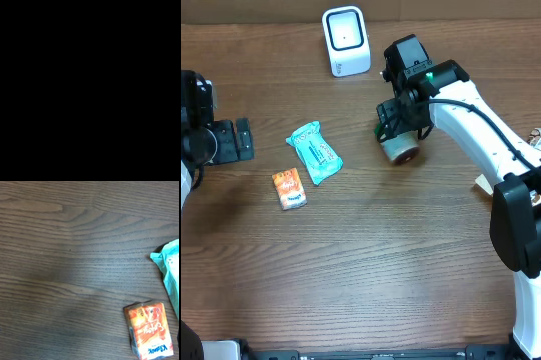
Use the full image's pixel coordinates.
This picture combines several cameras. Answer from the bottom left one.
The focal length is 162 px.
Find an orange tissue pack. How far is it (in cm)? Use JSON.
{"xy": [150, 331], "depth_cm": 22.0}
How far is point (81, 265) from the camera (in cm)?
25.3
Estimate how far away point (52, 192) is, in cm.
25.5
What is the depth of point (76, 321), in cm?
25.1
